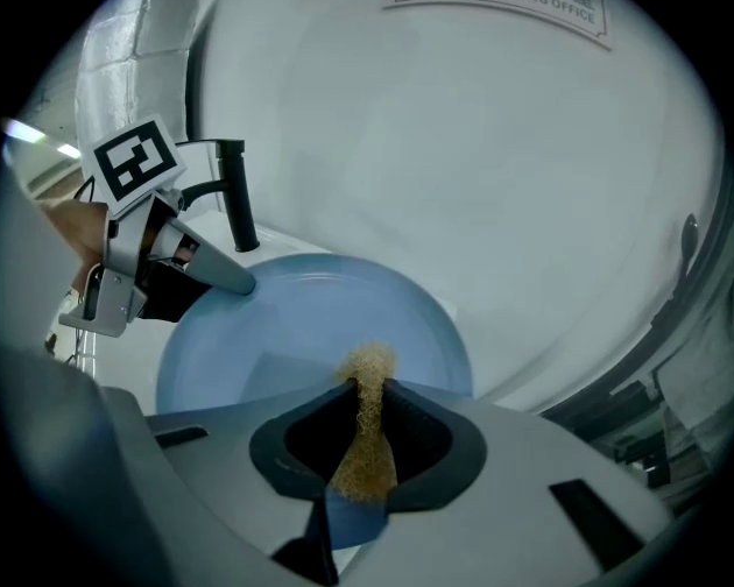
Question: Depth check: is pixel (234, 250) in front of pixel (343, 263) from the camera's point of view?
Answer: no

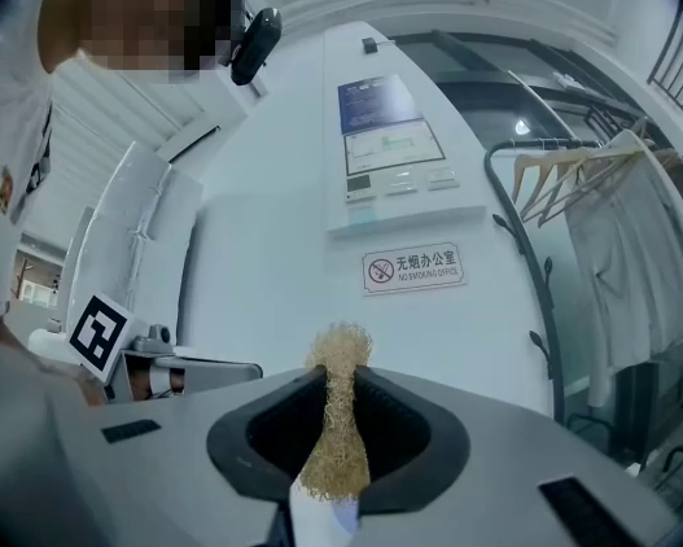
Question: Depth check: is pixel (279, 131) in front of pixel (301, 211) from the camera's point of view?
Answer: no

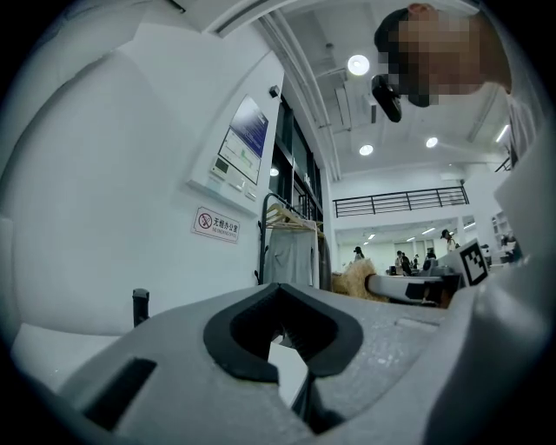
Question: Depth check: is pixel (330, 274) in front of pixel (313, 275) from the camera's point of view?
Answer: no

